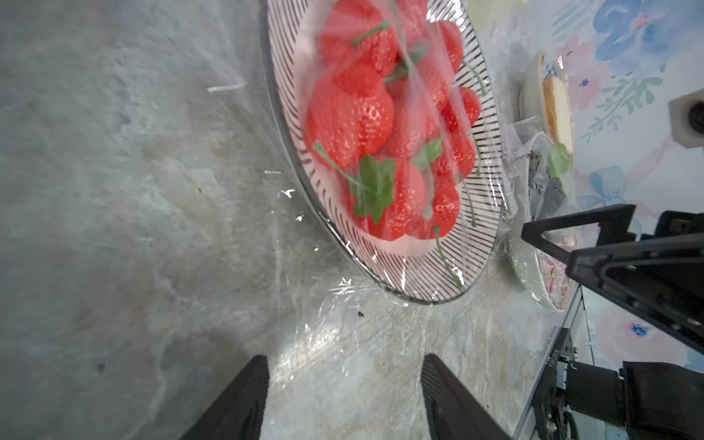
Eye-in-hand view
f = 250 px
What's the distance to the table at (334, 301) from the camera position?
A) 12.9 centimetres
B) 18.2 centimetres
Answer:
A) 12.9 centimetres
Which has the lower depth value, the surface at (358, 286) or the surface at (511, 115)?
A) the surface at (358, 286)
B) the surface at (511, 115)
Answer:
A) the surface at (358, 286)
Give the depth of the surface at (91, 69) relative to the camera.
A) 7.9 centimetres
B) 15.3 centimetres
C) 29.5 centimetres
Answer:
A) 7.9 centimetres
